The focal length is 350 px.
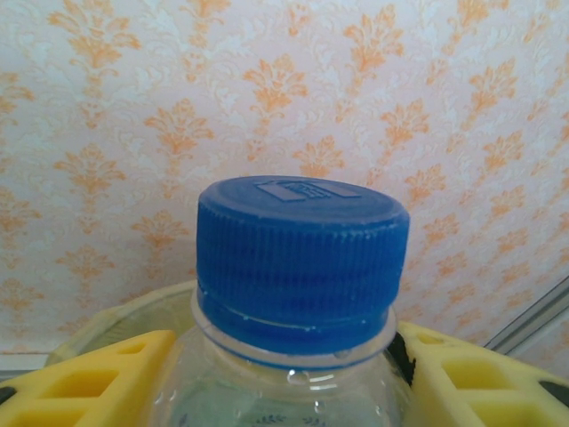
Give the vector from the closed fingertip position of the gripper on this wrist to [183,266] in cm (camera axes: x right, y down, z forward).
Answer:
(-11.9, 2.9, 33.1)

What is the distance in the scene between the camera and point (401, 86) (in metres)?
0.33

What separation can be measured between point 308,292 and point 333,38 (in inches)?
11.14

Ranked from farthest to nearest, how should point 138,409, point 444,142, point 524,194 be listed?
point 524,194, point 444,142, point 138,409

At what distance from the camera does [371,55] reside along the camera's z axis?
305 millimetres

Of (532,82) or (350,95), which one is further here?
(532,82)

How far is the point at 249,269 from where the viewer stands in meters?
0.06

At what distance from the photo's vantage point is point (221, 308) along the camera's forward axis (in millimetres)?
66

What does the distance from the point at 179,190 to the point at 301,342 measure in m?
0.32

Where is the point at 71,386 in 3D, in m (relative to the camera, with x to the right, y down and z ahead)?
(-0.040, 0.033, 0.067)

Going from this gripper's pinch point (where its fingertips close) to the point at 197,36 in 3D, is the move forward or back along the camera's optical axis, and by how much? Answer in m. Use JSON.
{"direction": "forward", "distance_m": 0.176}

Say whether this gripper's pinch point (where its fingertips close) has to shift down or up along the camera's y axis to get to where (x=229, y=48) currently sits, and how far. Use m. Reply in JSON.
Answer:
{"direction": "up", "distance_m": 0.168}

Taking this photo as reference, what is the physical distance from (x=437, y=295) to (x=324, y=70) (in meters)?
0.44

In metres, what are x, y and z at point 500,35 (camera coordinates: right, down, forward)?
(0.202, -0.163, 0.316)

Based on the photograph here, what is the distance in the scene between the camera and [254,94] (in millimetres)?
308

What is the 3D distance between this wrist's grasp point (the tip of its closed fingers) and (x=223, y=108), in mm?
257

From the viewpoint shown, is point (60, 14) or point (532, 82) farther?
point (532, 82)

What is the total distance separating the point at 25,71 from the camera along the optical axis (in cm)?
26.2

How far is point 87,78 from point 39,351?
380 mm

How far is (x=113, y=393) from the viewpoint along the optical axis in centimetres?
6.3

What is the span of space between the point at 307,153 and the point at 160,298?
199 millimetres

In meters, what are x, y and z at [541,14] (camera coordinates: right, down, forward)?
(0.235, -0.179, 0.312)

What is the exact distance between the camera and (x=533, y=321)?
2.184ft

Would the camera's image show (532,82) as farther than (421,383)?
Yes

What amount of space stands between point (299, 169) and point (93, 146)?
195mm

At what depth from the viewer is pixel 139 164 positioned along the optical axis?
1.077ft

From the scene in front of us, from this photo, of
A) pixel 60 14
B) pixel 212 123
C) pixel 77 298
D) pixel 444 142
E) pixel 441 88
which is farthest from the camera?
pixel 77 298
